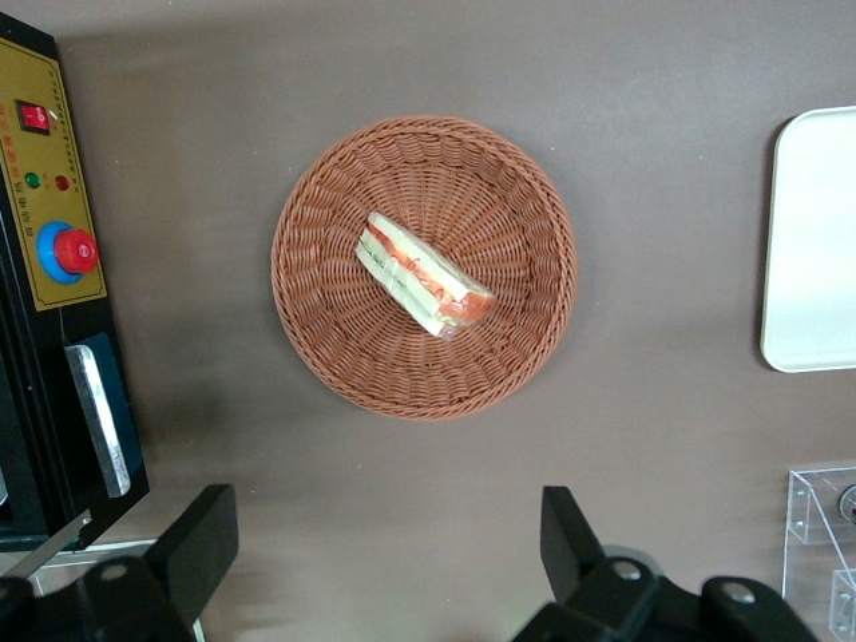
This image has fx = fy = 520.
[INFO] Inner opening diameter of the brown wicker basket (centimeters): 27.4
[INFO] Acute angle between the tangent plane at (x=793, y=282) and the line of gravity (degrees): 90
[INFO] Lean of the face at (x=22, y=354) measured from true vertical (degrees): 34
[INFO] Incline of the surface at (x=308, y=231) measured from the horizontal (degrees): 56
